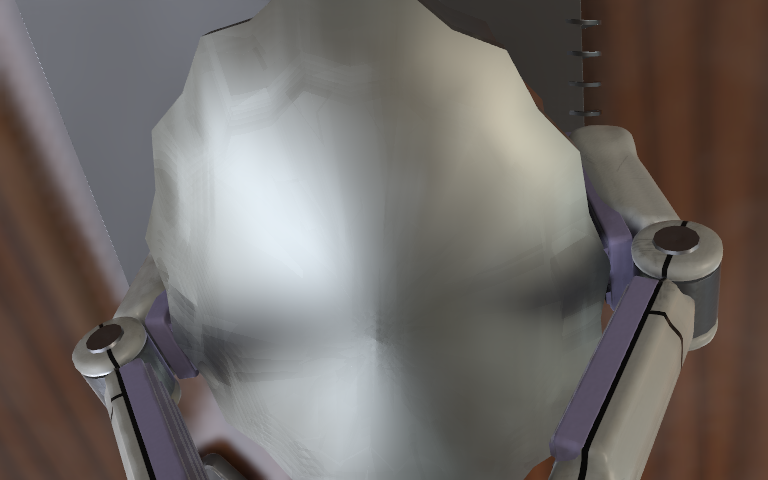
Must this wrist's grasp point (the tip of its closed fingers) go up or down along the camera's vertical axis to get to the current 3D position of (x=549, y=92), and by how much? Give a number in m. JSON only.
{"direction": "up", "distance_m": 0.037}

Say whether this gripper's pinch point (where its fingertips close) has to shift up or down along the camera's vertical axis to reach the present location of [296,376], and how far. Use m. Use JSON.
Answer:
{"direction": "down", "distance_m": 0.025}

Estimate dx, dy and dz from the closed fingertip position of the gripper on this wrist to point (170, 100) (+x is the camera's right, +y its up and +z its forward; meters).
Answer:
(-0.062, 0.037, 0.058)

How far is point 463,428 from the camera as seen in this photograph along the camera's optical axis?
107 mm

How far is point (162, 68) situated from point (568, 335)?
0.137m

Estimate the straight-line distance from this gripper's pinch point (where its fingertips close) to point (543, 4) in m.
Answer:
0.081

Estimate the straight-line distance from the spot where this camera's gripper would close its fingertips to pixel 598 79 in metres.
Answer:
0.096

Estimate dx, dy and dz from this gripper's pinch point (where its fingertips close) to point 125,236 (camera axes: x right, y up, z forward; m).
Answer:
(-0.083, -0.002, 0.079)

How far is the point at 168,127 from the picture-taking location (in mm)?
94

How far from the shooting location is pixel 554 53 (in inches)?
6.88

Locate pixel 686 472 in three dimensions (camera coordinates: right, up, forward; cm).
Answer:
(11.9, -9.1, 25.7)

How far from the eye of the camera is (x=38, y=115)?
20.4cm

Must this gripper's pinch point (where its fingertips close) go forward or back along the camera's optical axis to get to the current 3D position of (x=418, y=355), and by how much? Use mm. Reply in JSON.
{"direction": "back", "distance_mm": 30}

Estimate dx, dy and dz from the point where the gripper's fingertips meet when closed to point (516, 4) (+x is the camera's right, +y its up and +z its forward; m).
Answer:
(0.034, 0.058, 0.040)

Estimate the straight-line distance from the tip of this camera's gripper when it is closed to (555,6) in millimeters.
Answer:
82

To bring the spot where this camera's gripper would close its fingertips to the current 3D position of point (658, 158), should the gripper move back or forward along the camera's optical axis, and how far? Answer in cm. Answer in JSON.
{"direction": "forward", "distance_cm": 6.9}

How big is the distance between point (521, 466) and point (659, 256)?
0.158 feet

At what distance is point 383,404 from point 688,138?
5.53 inches

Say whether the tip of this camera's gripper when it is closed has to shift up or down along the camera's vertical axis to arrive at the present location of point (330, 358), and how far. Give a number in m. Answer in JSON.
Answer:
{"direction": "down", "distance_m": 0.022}

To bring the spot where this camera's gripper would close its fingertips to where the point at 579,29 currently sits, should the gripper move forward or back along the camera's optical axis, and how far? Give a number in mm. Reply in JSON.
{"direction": "forward", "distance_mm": 42}
